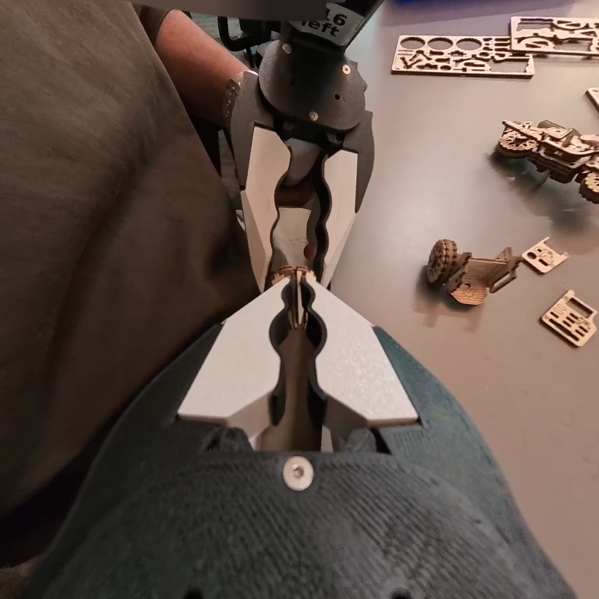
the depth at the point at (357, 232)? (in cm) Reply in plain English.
The distance between the lens and the point at (357, 232) is 23.7 cm.
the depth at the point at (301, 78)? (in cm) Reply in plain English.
The distance between the lens and the point at (301, 78) is 15.8 cm.
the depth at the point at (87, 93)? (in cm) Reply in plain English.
The distance between the lens and the point at (87, 93) is 14.8 cm.
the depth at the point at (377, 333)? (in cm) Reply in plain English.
The distance between the lens and the point at (377, 333) is 9.1 cm.
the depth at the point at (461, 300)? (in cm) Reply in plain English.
The distance between the lens and the point at (461, 300) is 19.1 cm.
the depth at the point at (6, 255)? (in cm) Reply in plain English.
The distance between the lens and the point at (6, 255) is 11.3 cm.
